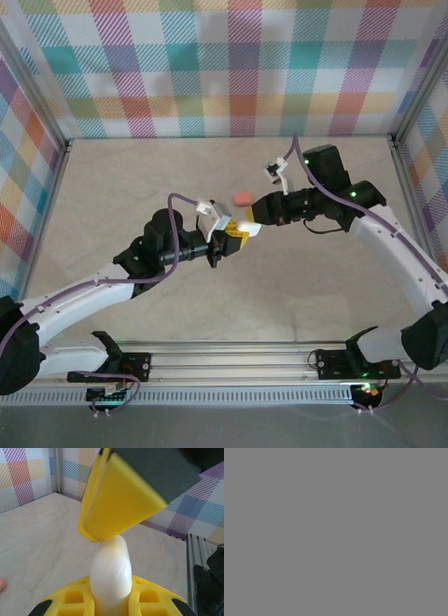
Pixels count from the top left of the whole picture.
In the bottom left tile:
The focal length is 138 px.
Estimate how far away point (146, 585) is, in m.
0.072
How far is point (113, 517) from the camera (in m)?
0.065
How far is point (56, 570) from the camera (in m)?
0.375
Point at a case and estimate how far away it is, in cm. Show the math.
Location: (111, 570)
Endpoints: (90, 575), (131, 575)
Span in the image = 131 - 90 = 41 px
Actual span ≈ 2.0 cm
Distance = focal length · actual span / span in the image = 138 · 2.0 / 41 = 6.7 cm
